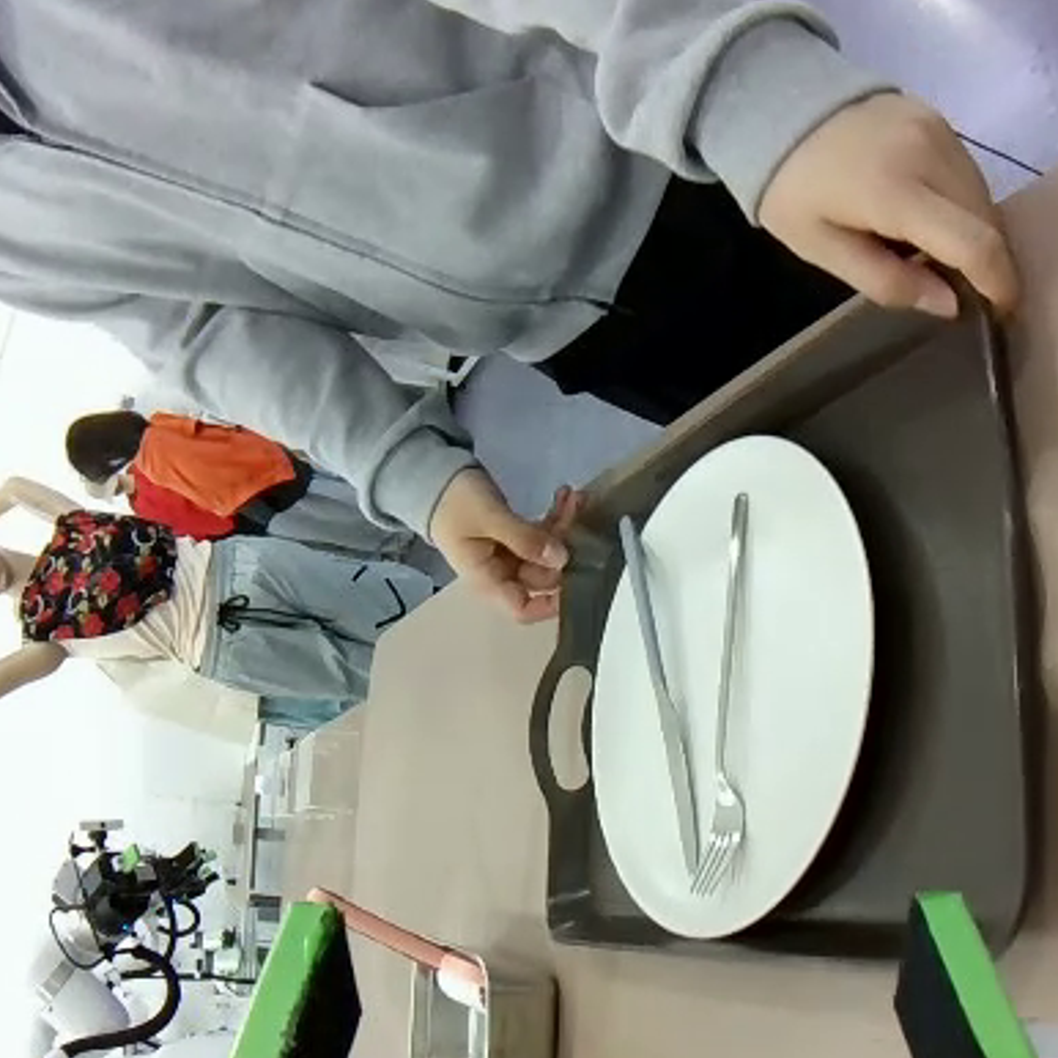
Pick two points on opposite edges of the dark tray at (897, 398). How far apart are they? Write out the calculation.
Physical size ≈ 30.4 cm
Edge pixels: (781, 352), (781, 952)
Size in the image = 952 − 352 = 600 px
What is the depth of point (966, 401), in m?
0.41
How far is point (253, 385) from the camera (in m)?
0.66
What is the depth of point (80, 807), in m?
3.67
